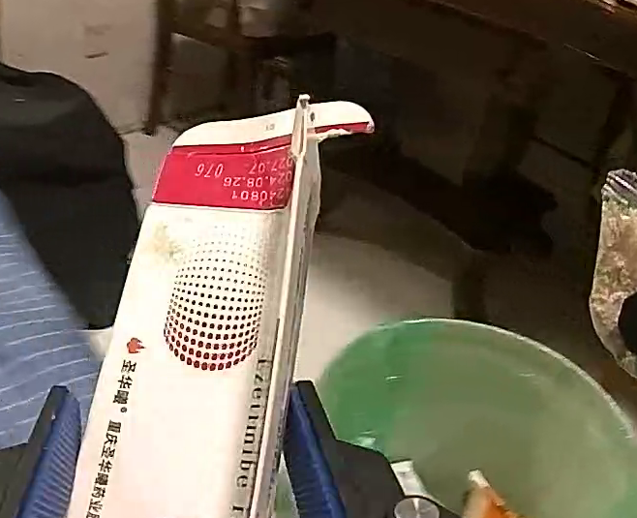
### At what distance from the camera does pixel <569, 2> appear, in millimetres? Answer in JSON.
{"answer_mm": 653}

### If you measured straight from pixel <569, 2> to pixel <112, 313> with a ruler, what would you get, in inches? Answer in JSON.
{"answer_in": 36.8}

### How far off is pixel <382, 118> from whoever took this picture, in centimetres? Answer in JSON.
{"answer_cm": 145.5}

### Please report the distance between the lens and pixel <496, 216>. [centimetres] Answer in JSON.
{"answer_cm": 130.8}

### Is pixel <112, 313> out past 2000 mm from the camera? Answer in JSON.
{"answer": false}

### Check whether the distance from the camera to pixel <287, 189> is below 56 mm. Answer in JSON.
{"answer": false}

